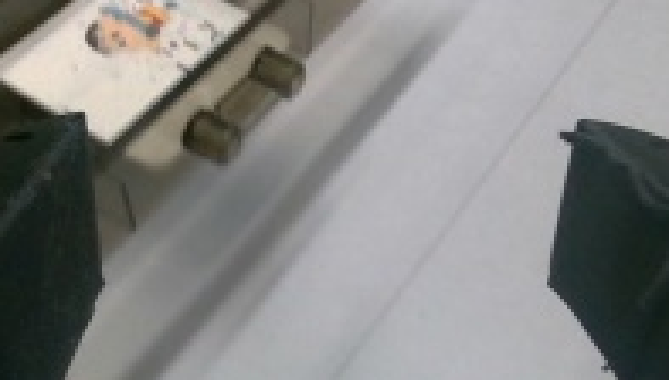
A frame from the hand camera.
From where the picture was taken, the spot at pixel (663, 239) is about 0.082m away.
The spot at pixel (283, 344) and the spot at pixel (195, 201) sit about 0.053m from each other.
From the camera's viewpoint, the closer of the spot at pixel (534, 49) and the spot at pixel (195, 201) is the spot at pixel (195, 201).
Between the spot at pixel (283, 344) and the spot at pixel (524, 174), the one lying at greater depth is the spot at pixel (524, 174).
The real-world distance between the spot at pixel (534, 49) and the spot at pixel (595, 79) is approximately 0.023m.
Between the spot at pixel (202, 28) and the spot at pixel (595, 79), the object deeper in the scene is the spot at pixel (595, 79).
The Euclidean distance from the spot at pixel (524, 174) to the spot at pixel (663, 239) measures 0.155m.
